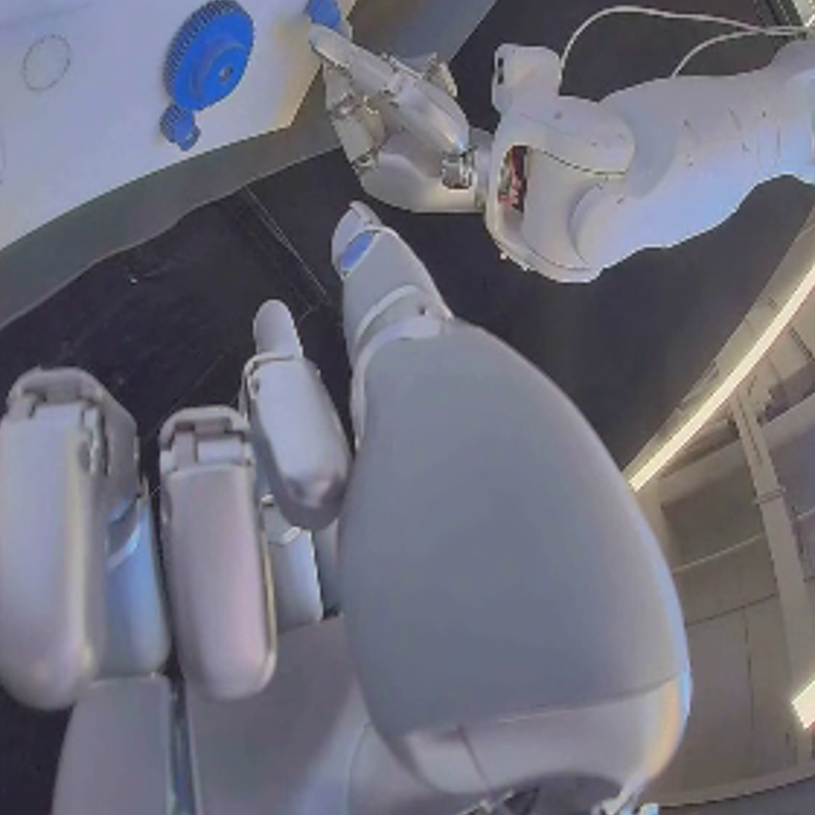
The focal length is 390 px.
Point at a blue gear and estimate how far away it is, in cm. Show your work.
Location: (211, 53)
Edges: (183, 107), (235, 2)
Span in pixels = sqrt((235 - 183)^2 + (107 - 2)^2) = 117 px
Real span ≈ 5.7 cm
Depth = focal length * real span / span in pixels = 390 * 5.7 / 117 = 19.0 cm
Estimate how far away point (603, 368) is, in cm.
102.8
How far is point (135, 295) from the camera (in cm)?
66.6
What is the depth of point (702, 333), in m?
0.94
